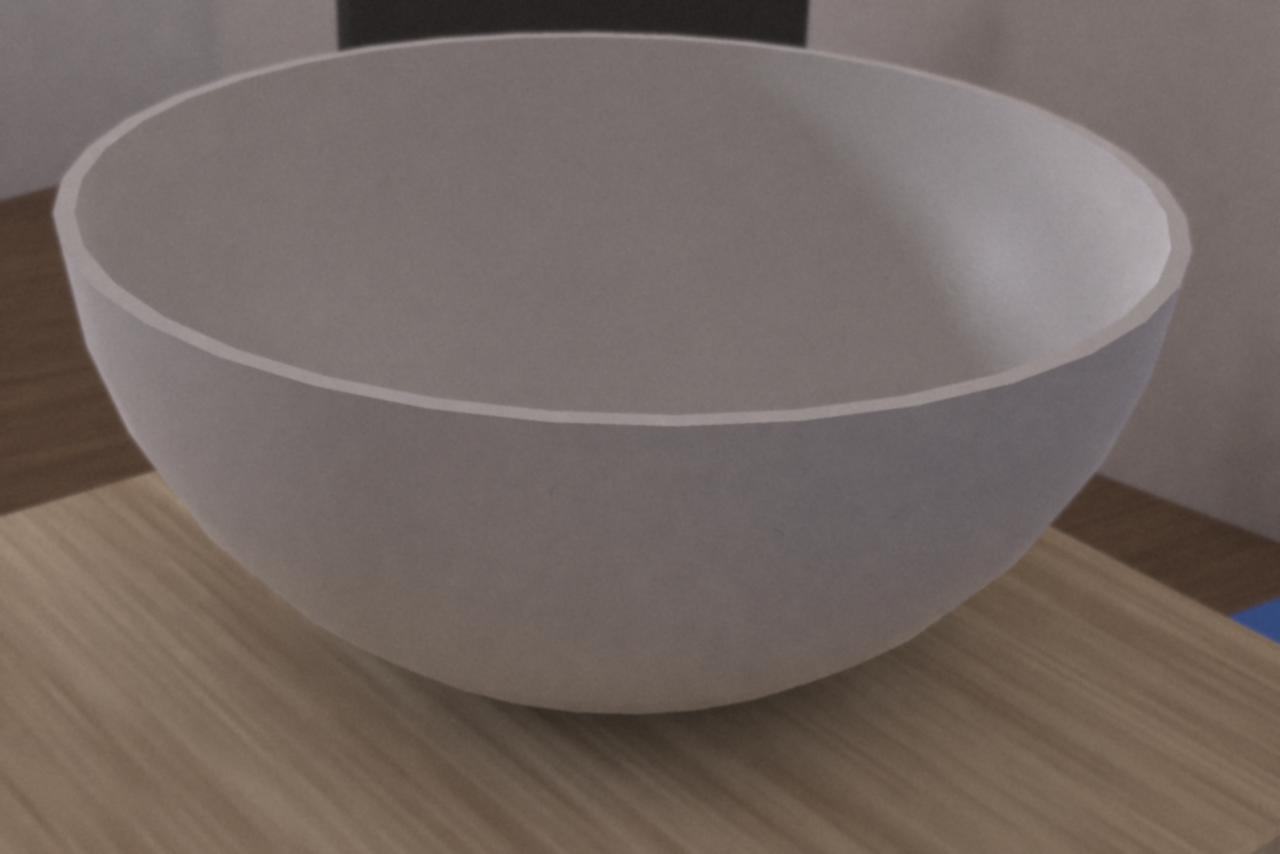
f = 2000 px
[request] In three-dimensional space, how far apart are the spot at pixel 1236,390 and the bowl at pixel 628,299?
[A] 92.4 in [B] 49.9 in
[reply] [A]
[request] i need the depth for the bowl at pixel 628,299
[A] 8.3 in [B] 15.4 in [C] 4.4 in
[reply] [B]
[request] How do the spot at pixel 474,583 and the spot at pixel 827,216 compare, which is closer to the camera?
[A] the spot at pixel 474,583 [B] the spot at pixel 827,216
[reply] [A]
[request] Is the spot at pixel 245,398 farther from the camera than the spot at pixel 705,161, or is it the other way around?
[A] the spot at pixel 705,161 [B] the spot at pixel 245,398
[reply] [A]
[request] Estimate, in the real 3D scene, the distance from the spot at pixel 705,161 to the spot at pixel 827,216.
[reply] 1.1 in
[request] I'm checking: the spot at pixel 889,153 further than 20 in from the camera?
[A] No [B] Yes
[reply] [A]
